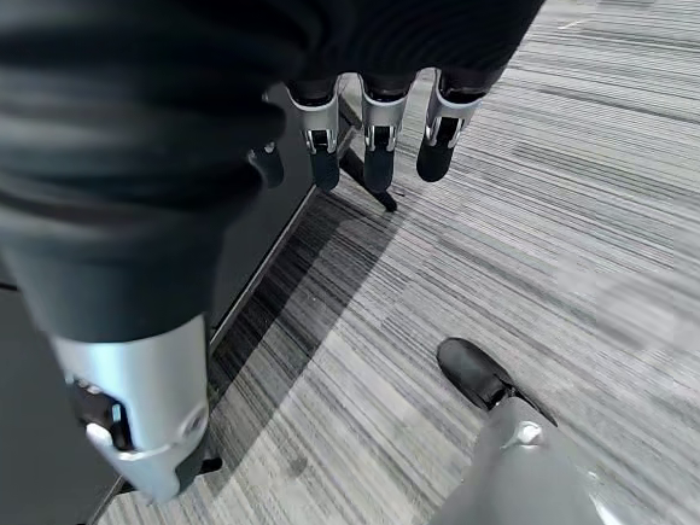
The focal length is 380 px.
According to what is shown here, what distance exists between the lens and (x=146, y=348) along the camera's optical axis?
0.225ft

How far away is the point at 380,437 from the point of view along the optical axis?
627 millimetres

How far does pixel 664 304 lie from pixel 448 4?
0.614 m

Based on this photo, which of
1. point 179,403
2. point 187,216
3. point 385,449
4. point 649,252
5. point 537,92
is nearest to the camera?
point 187,216

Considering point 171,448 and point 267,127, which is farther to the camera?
point 171,448

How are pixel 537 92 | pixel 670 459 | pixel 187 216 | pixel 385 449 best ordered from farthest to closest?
pixel 537 92
pixel 385 449
pixel 670 459
pixel 187 216

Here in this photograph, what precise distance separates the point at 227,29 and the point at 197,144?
1.5 cm

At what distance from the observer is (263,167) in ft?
0.605

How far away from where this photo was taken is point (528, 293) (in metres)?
0.599

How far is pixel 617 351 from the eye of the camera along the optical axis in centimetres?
52.2

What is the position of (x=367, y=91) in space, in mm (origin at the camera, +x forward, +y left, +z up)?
(132, -6, 59)

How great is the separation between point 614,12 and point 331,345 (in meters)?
0.799

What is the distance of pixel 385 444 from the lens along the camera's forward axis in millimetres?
619

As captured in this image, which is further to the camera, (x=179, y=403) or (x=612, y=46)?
(x=612, y=46)

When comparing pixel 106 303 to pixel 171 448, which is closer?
pixel 106 303

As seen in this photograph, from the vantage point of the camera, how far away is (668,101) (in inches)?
23.52

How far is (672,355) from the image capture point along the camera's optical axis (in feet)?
1.617

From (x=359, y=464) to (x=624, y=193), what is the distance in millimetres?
599

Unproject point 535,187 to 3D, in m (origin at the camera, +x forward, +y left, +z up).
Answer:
(0.653, -0.314, 0.126)

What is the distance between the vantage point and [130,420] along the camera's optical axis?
0.256 feet

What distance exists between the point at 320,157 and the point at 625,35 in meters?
0.769

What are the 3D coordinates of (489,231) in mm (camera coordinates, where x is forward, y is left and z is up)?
(664, -241, 54)

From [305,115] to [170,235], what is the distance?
10.1 centimetres
